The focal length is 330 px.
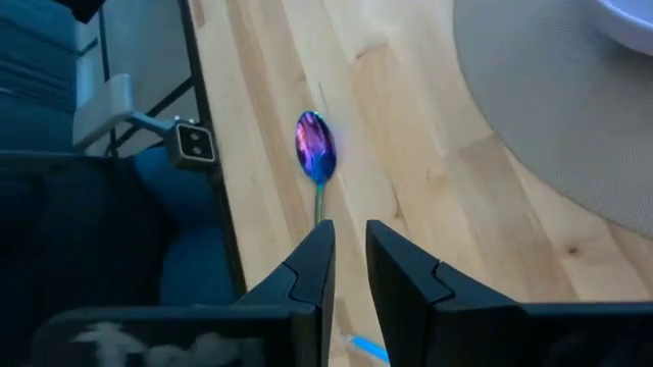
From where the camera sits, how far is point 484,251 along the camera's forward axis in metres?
0.24

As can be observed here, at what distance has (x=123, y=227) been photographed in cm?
65.2

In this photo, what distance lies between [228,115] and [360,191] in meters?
0.20

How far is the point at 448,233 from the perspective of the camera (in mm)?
254

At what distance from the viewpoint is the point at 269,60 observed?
0.38 m

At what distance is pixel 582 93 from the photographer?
220mm

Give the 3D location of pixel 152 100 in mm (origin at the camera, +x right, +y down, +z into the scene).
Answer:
(-1034, -486, 1986)

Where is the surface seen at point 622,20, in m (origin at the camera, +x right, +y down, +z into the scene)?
(0.141, -0.076, 0.156)

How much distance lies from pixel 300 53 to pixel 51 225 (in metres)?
0.55

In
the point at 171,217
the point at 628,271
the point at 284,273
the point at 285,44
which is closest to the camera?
the point at 284,273

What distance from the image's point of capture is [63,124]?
2.28m

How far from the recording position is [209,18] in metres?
0.45

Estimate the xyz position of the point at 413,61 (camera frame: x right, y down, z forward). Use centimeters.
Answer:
(7.7, -10.4, 28.7)

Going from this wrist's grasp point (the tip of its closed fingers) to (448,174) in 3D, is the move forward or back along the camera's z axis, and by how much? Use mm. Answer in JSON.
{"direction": "forward", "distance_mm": 151}

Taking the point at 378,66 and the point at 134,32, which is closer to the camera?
the point at 378,66

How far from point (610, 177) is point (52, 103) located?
295.0 cm

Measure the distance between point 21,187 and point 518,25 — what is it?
0.77 metres

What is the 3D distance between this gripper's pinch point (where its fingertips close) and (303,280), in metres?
0.04

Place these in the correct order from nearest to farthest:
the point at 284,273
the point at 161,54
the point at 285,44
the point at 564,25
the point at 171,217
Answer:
the point at 284,273
the point at 564,25
the point at 285,44
the point at 171,217
the point at 161,54

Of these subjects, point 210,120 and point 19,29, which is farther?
point 19,29

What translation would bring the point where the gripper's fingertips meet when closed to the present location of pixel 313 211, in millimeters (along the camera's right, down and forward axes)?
(-21, 10, 212)

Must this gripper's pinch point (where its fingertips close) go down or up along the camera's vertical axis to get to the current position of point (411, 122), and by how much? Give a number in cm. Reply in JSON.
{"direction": "up", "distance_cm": 6.8}

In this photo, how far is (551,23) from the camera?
0.771 feet

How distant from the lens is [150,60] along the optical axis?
2.06 metres

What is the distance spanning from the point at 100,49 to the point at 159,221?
2413mm

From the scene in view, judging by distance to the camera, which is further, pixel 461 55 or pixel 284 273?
pixel 461 55

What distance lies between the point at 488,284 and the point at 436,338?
203 mm
